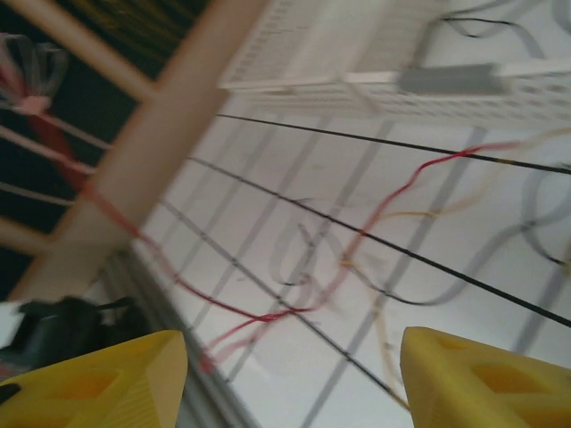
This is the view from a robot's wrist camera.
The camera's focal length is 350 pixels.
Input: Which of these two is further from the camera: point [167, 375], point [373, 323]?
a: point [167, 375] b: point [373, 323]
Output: b
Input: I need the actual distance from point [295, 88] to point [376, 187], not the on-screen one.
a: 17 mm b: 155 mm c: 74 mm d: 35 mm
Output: b
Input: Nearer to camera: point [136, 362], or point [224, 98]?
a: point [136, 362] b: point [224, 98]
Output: a
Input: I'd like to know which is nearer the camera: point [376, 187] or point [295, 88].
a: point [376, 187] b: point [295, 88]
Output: a
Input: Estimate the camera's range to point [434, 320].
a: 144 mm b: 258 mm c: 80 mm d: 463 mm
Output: b
